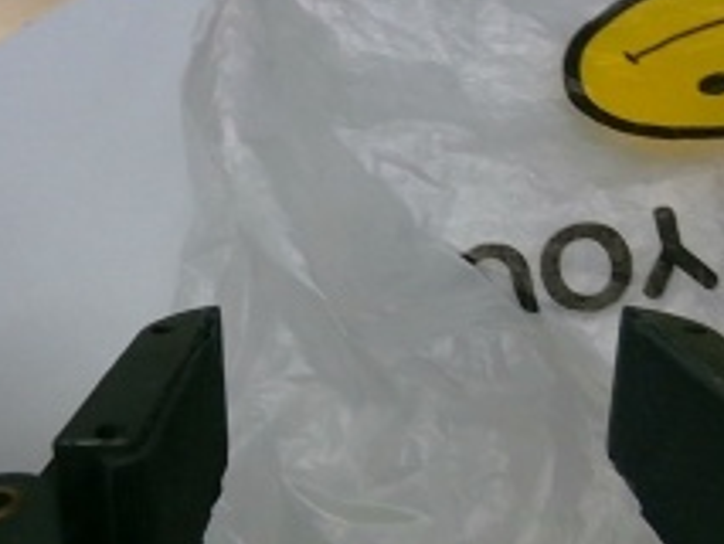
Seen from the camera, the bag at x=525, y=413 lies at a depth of 0.209 m.
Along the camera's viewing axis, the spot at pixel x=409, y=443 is 0.209 m out.
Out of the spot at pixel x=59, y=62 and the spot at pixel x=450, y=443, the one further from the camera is the spot at pixel x=59, y=62.
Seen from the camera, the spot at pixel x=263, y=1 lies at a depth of 0.296 m.
